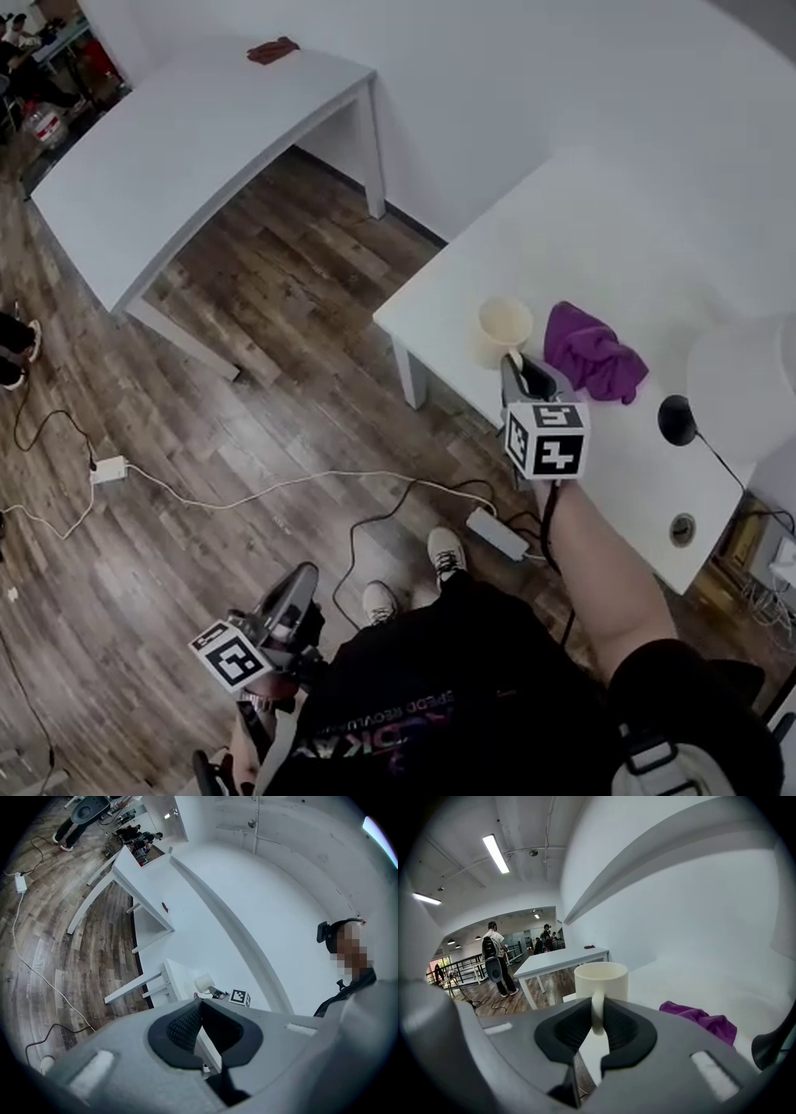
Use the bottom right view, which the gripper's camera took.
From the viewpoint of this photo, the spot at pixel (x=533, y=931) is 12.3 feet away.
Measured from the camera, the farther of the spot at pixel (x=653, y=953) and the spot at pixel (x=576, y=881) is the spot at pixel (x=576, y=881).
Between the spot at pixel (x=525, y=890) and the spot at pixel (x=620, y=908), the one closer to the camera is the spot at pixel (x=620, y=908).
